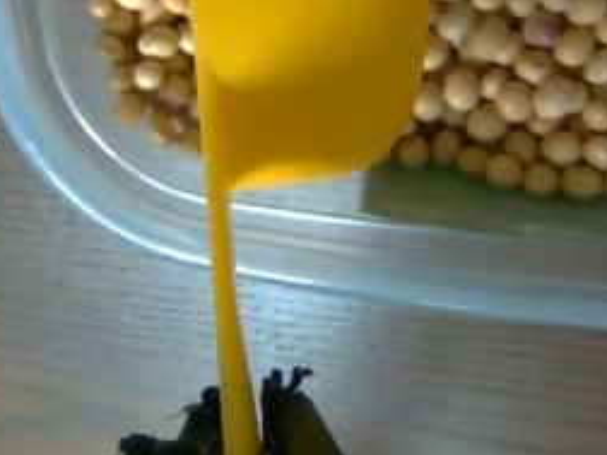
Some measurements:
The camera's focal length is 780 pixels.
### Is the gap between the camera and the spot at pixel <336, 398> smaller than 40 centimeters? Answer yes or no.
Yes

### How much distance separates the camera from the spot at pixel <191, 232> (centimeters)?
Roughly 13.9 centimeters from the viewpoint.

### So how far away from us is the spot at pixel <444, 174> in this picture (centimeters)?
Looks like 14.5 centimeters.

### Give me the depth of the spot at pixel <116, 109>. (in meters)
The camera is 0.136 meters from the spot at pixel <116, 109>.

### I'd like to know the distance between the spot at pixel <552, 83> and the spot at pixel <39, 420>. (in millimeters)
They're about 243 millimeters apart.

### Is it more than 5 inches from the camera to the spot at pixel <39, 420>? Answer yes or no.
Yes

